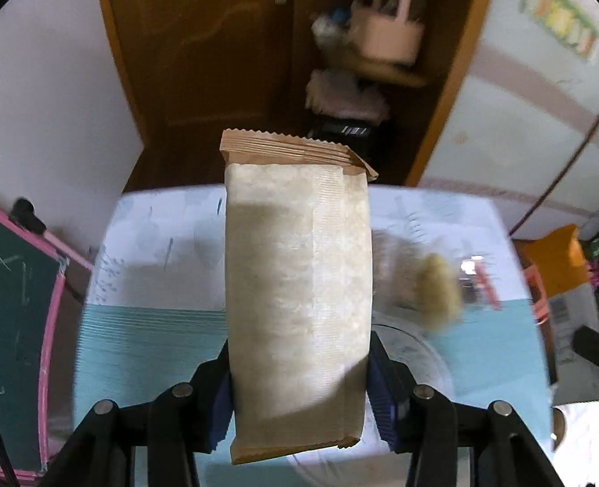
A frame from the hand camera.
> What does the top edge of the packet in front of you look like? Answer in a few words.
Zigzag, serrated edge
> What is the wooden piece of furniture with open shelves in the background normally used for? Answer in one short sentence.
It is used for storing things.
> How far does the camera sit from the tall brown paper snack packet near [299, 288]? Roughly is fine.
9 cm
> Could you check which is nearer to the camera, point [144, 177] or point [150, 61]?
point [150, 61]
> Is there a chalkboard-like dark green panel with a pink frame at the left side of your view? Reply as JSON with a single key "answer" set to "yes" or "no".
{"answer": "yes"}
